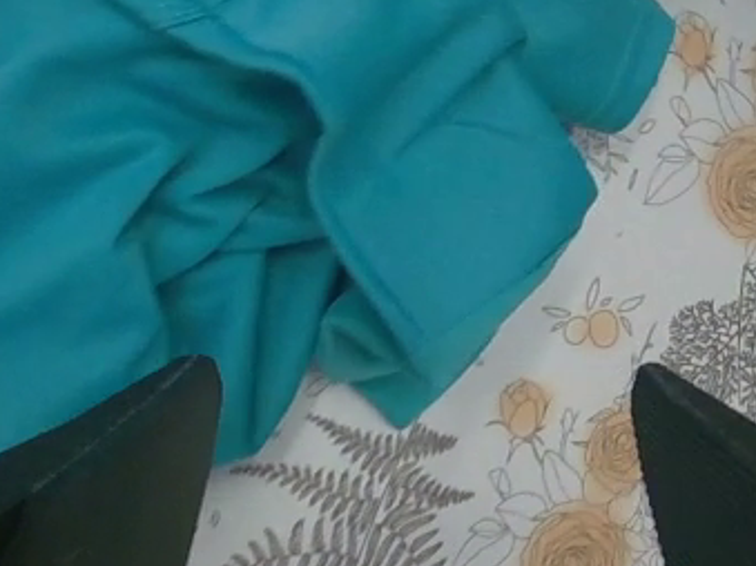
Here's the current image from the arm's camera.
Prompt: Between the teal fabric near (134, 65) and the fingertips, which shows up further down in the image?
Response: The fingertips.

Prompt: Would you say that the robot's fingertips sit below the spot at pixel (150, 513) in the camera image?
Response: No.

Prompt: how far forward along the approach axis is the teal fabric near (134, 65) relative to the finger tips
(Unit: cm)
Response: Roughly 9.4 cm.

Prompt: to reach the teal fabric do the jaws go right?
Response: No.

